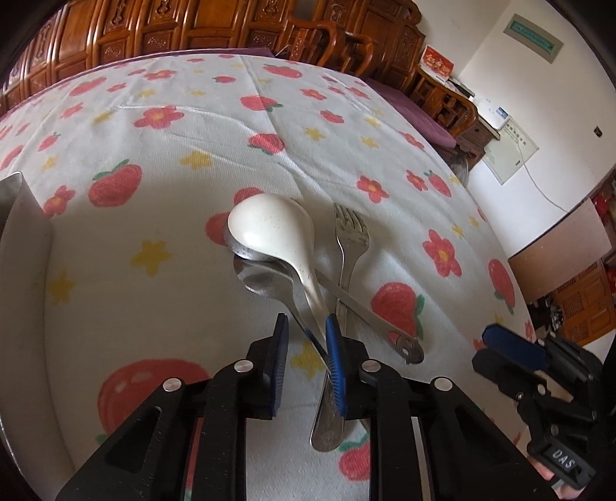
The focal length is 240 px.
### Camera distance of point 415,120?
72.6 cm

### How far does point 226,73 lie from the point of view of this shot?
27.4 cm

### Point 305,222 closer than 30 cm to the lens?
Yes

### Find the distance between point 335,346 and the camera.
9.3 cm

